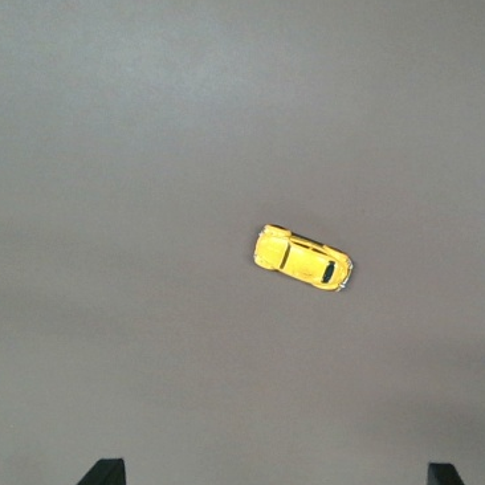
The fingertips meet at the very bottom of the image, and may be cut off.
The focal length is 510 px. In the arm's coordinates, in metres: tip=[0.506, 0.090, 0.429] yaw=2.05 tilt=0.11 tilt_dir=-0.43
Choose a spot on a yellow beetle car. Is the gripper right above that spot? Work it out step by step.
Yellow beetle car: at (309, 261)
Spot straight below the gripper: (331, 274)
Offset right in the image ≈ -0.024 m
Offset up in the image ≈ 0.015 m
Image right, in the arm's axes = (cos(yaw), sin(yaw)) = (cos(2.05), sin(2.05)) = (-0.461, 0.887)
Image up, in the arm's axes = (-sin(yaw), cos(yaw)) = (-0.887, -0.461)
Move = offset right × image right + offset up × image up = -0.024 × (-0.461, 0.887) + 0.015 × (-0.887, -0.461) = (-0.002, -0.028) m
New position = tip + move = (0.506, 0.090) + (-0.002, -0.028) = (0.504, 0.062) m
Distance to move = √((-0.002)² + (-0.028)²) = 0.028 m
Lined up (within 0.02 m)? 0.028 ≥ 0.02, so no
